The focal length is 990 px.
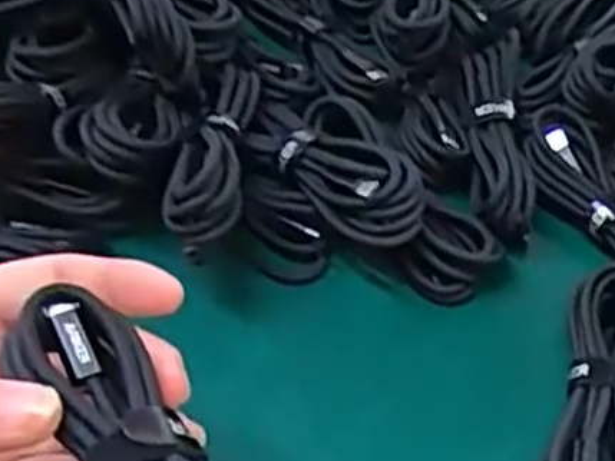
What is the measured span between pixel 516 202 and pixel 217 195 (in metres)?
0.116

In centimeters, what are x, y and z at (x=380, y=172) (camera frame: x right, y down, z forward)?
(2.8, -2.2, 37.9)

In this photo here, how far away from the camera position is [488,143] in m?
0.415

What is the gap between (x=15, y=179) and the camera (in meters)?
0.413

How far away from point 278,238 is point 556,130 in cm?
12.8

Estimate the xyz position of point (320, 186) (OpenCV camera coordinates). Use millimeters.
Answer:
(6, -17, 398)

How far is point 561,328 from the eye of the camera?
0.366 meters

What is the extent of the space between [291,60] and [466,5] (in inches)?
3.63

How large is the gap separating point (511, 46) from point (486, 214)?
0.325 feet

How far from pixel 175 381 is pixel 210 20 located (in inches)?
8.65

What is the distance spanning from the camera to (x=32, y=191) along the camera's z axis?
41.6 cm

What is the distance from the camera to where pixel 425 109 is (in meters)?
0.438

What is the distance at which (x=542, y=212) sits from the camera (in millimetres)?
410

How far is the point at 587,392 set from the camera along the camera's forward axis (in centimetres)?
33.7

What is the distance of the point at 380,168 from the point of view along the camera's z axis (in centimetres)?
38.1

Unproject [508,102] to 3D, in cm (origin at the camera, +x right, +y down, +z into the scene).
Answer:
(8.8, -5.7, 43.3)

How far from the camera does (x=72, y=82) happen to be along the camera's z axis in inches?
17.37
